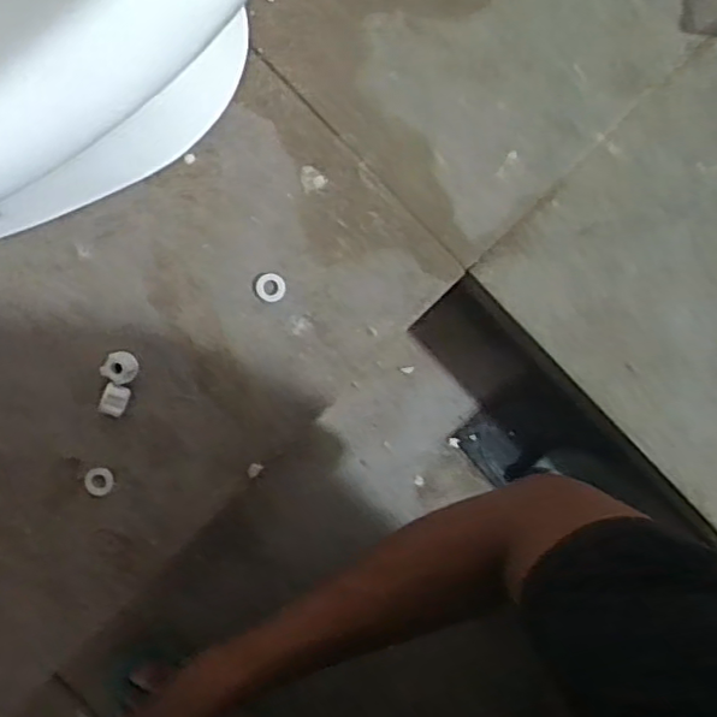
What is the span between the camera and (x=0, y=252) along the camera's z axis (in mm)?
530

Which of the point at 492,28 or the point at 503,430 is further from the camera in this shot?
the point at 503,430

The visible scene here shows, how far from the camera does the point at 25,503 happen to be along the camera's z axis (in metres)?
0.551

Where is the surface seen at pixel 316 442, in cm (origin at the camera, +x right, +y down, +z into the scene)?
(-3.6, 7.2, 63.2)

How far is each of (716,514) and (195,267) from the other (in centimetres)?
44.2

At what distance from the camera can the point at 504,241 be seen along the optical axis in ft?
1.779

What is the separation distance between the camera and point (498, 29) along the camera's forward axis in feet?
1.715

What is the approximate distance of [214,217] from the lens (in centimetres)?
53.0

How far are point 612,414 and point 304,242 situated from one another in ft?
0.874

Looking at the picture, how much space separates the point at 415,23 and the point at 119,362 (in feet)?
1.062

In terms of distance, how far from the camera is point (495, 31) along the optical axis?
523mm

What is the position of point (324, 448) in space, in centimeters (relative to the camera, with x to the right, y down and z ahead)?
(-3.0, 7.8, 63.4)

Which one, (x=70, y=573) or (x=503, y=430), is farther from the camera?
(x=503, y=430)

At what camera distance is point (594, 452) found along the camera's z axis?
61.4cm

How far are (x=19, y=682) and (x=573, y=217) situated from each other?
56.8 centimetres

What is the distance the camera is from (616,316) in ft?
1.864

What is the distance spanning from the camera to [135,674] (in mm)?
624

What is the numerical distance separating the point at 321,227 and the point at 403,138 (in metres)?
0.089

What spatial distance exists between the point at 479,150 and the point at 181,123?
21.6cm

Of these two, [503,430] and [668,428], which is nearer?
[668,428]

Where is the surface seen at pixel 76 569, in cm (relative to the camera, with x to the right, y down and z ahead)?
(-21.5, 16.1, 55.8)
